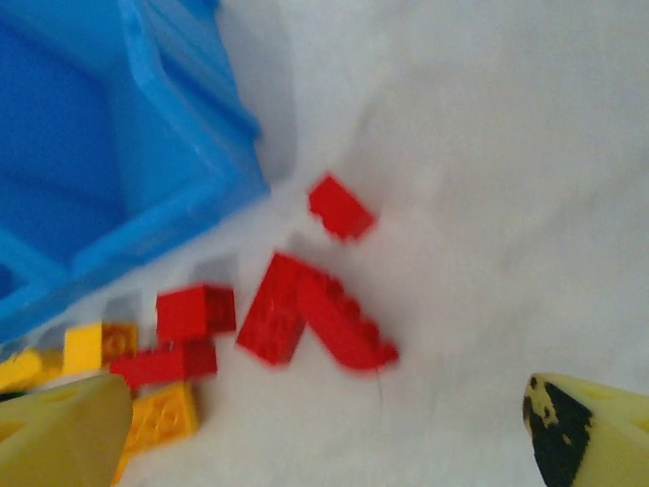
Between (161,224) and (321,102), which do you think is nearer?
(161,224)

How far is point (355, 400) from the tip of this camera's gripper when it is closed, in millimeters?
142

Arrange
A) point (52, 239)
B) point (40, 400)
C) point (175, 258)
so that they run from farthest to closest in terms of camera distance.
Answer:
point (175, 258)
point (52, 239)
point (40, 400)

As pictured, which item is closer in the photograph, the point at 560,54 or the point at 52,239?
the point at 560,54

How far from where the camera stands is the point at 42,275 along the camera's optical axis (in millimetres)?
258

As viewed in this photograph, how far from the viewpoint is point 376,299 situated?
0.752 ft

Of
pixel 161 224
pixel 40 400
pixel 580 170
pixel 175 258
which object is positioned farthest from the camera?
pixel 175 258

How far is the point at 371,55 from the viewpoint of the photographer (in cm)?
26.3

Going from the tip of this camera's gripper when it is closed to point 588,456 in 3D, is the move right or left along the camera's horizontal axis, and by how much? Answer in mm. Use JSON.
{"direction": "right", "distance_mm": 47}

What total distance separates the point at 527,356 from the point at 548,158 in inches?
4.02

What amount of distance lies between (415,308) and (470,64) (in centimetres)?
14.7

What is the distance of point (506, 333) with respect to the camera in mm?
199

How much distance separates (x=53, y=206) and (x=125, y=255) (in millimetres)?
64

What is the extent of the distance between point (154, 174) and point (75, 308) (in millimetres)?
132

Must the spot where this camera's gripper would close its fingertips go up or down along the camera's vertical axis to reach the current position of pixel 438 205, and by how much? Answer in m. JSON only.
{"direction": "up", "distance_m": 0.057}

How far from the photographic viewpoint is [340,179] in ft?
0.835

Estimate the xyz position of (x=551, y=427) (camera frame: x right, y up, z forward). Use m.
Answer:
(0.048, -0.038, 0.082)

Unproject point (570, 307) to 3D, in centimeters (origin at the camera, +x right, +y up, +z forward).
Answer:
(12.0, -3.0, 19.0)

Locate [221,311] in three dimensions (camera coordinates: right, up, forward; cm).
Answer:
(-6.3, -4.3, 25.5)

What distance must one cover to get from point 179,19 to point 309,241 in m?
0.169

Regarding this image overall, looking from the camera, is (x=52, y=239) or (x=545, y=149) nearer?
(x=545, y=149)

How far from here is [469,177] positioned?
0.727 ft

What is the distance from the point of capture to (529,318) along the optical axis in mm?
196

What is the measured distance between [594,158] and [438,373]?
134 mm

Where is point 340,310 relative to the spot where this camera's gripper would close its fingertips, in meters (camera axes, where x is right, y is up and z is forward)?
(0.009, 0.001, 0.111)

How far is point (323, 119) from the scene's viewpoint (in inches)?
10.58

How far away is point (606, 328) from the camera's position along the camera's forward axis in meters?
0.182
